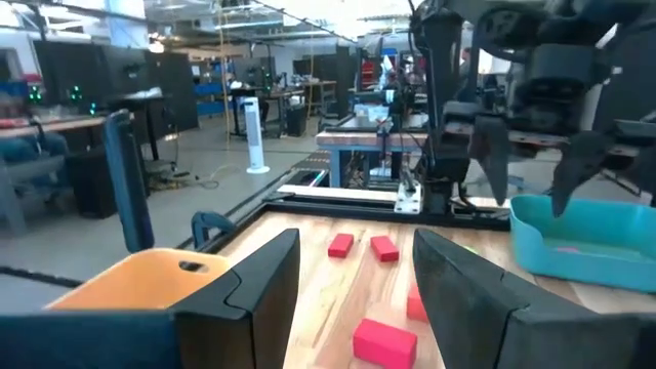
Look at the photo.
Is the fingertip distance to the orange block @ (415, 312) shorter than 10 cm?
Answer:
No
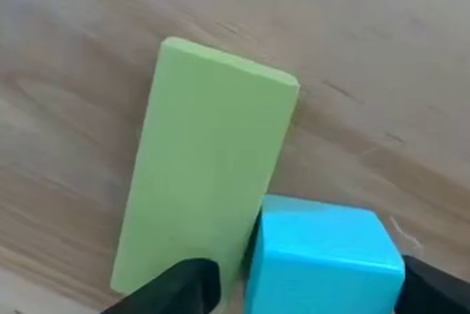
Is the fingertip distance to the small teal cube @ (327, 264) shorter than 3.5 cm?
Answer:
Yes
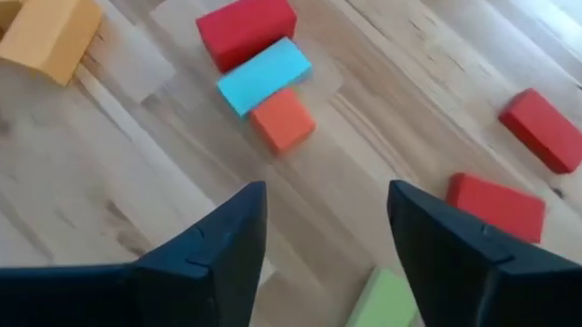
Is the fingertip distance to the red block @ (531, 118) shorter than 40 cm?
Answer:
Yes
